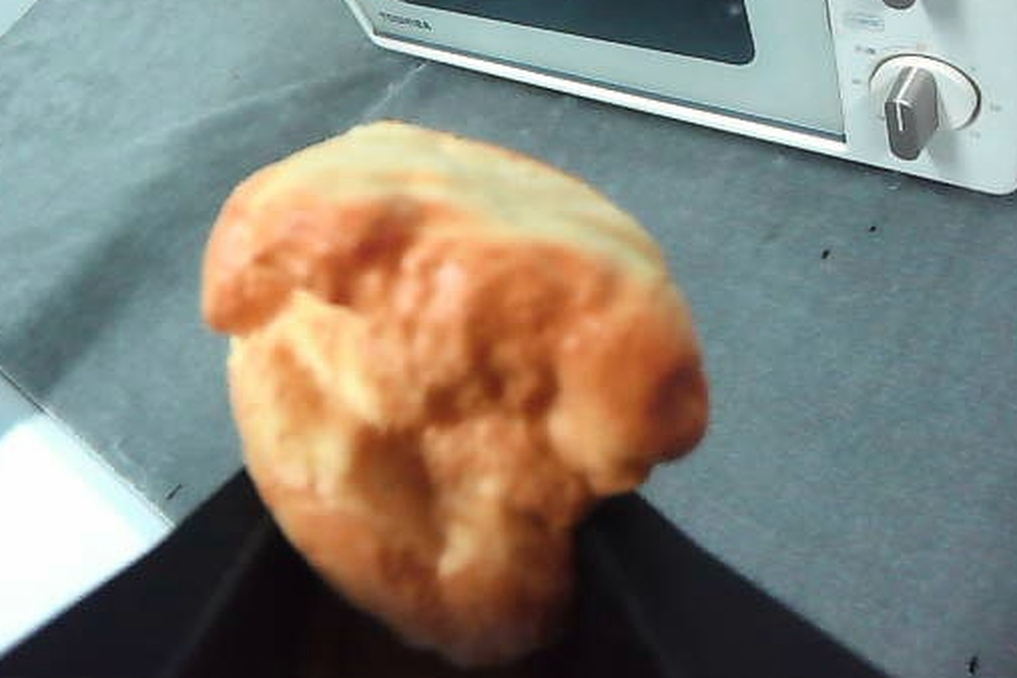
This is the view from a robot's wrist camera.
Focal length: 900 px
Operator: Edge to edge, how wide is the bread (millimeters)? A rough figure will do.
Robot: 46
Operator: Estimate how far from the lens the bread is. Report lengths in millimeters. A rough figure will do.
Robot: 79
